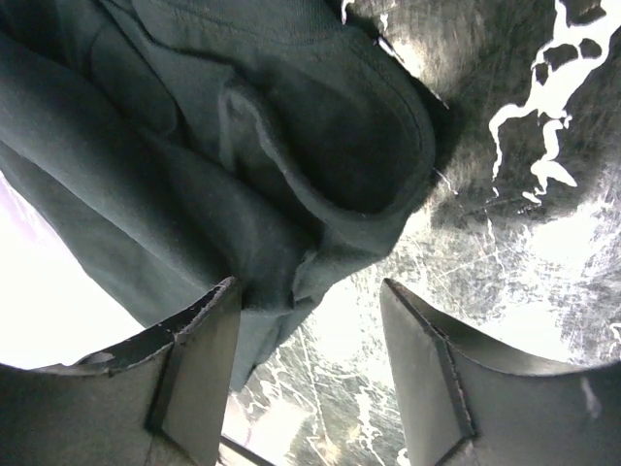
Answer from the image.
Operator: What depth would a depth sensor at the camera report for pixel column 501, row 201? In inches, please. Answer in JSON.
Robot: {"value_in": 5.3}
Operator: what is distance of pixel column 606, row 117 to the camera
In inches, please. Answer in JSON.
Robot: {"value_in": 4.2}
Operator: What's the straight distance from pixel column 84, row 250 over to pixel column 419, row 303? In inches, please. Answer in JSON.
Robot: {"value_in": 9.9}
